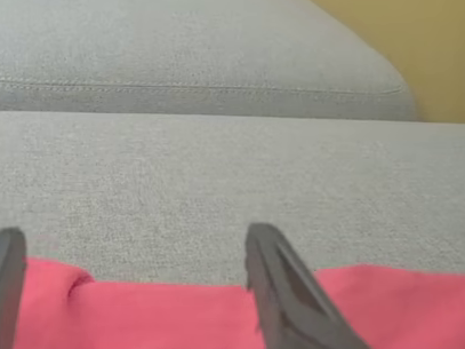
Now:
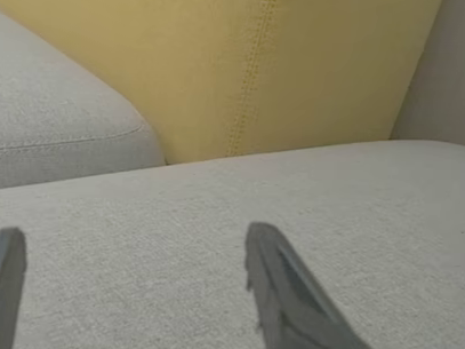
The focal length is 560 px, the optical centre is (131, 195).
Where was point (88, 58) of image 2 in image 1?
[351, 21]
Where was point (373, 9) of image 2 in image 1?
out of view
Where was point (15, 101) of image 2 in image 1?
[292, 50]
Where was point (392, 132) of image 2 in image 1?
out of view
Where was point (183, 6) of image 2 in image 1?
out of view
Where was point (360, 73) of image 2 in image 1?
out of view
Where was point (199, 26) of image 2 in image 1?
out of view
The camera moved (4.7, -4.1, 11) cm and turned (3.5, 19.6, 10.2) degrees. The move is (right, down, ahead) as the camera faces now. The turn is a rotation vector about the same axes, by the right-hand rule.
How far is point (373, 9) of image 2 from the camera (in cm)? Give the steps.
In image 1: out of view, so can't triangulate
Depth ≈ 59.5 cm
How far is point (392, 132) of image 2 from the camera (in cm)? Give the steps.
In image 1: out of view, so can't triangulate
Depth ≈ 76.7 cm
